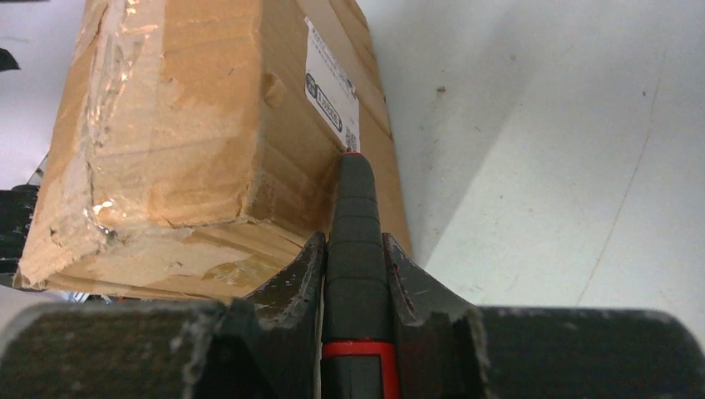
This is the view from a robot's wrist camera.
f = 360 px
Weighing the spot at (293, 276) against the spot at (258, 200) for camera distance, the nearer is the spot at (293, 276).
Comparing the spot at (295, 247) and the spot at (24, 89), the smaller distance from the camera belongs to the spot at (295, 247).
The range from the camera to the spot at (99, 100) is 0.16 m.
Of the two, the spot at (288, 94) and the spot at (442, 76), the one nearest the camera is the spot at (288, 94).
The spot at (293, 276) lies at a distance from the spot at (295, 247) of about 0.05 m.
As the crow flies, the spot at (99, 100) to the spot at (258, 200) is 0.10 m.
